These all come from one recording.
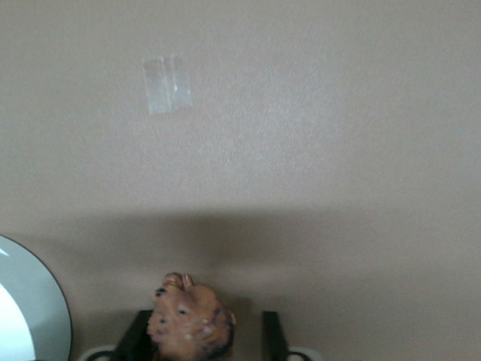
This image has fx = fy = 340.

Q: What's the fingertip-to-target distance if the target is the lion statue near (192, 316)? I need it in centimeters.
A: 4.6
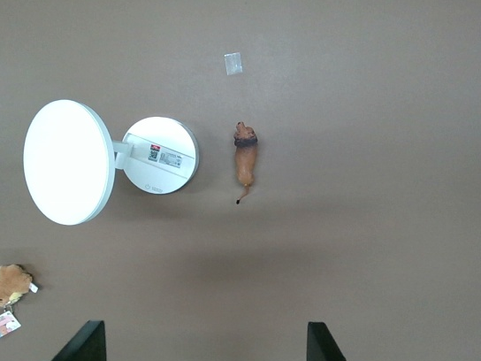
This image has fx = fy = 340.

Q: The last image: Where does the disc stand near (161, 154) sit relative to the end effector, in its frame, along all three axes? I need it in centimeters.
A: left: 9.4, up: 10.0 and forward: 37.0
